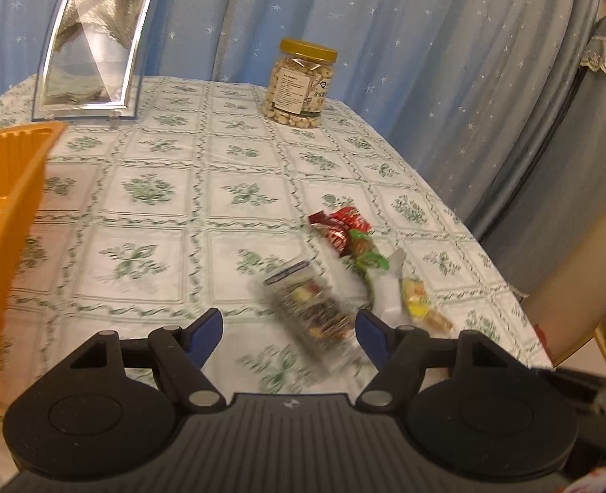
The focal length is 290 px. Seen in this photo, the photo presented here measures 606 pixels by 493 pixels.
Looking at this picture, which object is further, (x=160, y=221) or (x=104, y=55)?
(x=104, y=55)

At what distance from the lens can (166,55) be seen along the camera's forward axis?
1.616 feet

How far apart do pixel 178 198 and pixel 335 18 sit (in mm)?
605

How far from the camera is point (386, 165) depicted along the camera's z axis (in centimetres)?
42.7

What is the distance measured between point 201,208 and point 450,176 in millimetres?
1140

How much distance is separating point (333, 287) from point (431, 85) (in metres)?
0.788

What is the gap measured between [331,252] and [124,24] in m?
0.396

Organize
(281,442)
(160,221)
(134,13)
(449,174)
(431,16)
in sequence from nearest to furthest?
1. (281,442)
2. (160,221)
3. (134,13)
4. (431,16)
5. (449,174)

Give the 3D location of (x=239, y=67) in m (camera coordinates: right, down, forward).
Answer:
(-0.146, -0.423, 0.592)

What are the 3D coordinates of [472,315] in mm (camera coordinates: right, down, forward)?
(171, 69, 255)

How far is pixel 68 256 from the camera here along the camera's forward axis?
6.71 inches

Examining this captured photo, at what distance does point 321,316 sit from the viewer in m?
0.182

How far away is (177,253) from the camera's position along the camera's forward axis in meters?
0.209

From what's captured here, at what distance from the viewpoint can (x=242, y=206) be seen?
0.270 meters

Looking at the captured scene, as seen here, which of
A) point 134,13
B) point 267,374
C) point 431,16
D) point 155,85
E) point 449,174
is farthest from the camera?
point 449,174

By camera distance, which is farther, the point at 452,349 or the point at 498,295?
the point at 498,295

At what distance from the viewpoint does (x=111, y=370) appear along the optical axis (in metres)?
0.062

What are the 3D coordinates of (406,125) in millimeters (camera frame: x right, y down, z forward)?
(328, -379, 834)

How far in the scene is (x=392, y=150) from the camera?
497 millimetres

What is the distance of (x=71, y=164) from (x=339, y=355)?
31.6 cm

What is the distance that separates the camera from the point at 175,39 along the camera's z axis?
1.549 feet

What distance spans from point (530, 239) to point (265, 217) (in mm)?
1149

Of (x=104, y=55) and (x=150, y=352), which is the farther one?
(x=104, y=55)
